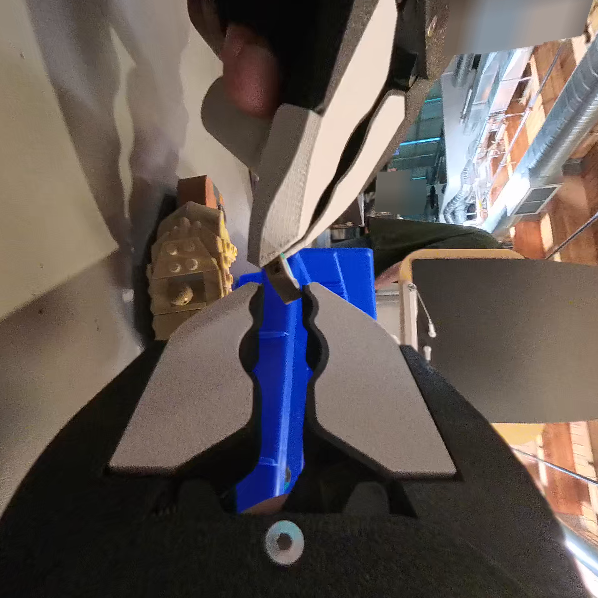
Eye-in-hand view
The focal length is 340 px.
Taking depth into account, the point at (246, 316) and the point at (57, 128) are 10 centimetres apart.
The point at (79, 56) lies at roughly 13 centimetres from the camera.
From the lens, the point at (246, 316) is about 10 centimetres away.
